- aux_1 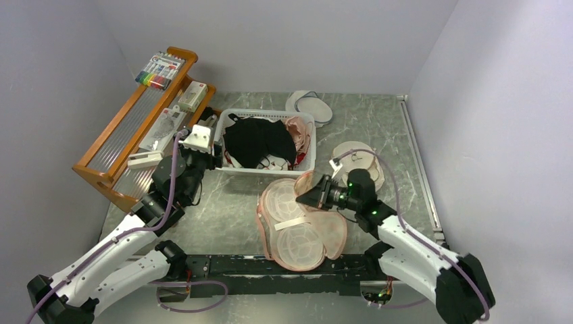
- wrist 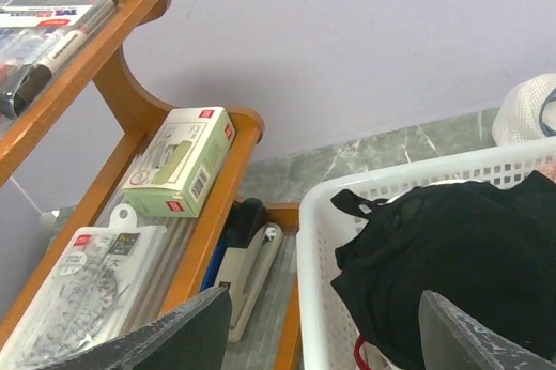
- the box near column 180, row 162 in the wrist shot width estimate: 6.5cm
